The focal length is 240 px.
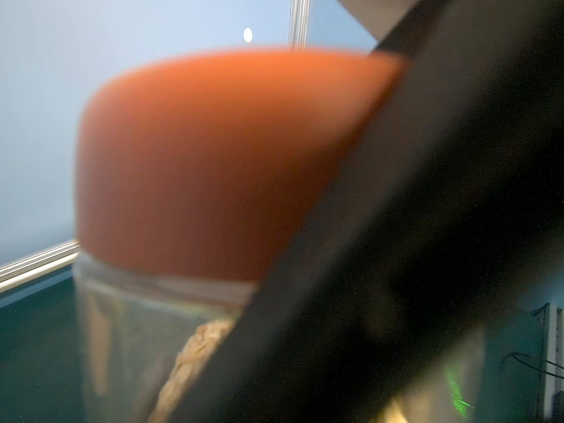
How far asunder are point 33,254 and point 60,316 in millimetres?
115

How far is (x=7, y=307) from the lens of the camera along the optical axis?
364 mm

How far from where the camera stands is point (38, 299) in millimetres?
382

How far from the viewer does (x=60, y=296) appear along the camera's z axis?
1.286ft

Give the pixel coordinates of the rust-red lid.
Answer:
(216, 164)

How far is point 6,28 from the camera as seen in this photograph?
0.294 m

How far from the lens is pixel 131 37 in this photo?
400 millimetres

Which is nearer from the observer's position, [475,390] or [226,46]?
[475,390]

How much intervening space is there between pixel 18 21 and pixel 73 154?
16.6cm

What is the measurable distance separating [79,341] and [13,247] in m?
0.197

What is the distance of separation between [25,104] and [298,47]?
584 millimetres

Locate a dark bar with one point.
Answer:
(405, 238)

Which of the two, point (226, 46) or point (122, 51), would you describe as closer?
point (122, 51)

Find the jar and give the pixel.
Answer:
(135, 330)

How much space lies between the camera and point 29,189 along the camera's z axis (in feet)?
1.182

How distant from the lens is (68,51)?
0.345 meters

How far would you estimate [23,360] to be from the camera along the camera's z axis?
0.306 meters

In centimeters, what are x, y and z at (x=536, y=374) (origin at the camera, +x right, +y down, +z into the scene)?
(40.6, 24.5, 39.4)

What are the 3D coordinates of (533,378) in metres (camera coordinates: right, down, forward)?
(0.398, 0.247, 0.389)

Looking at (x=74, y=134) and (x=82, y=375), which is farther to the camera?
(x=74, y=134)
